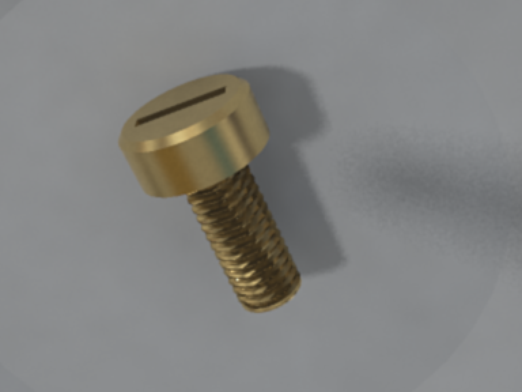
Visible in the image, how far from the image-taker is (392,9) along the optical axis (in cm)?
19.7

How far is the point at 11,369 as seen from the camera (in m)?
0.247

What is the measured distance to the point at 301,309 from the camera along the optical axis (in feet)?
0.775

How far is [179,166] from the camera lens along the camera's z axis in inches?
7.20
